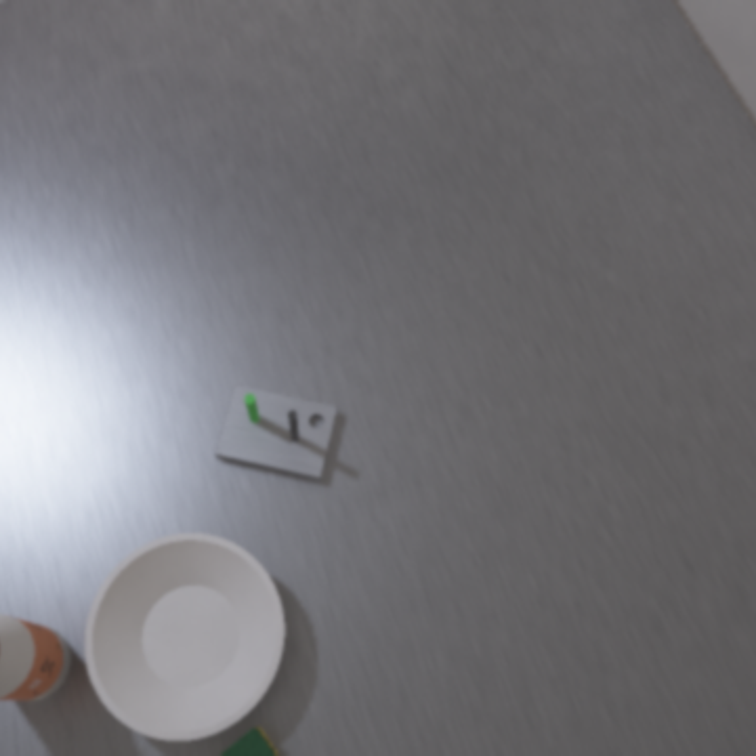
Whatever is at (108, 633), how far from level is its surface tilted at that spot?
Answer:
46 deg
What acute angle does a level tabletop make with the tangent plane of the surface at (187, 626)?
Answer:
0 deg
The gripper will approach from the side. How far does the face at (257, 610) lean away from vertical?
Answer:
45 deg
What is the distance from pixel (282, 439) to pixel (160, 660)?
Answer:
0.16 m
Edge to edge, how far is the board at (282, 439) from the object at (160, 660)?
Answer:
0.06 m
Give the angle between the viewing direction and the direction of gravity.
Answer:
22 deg
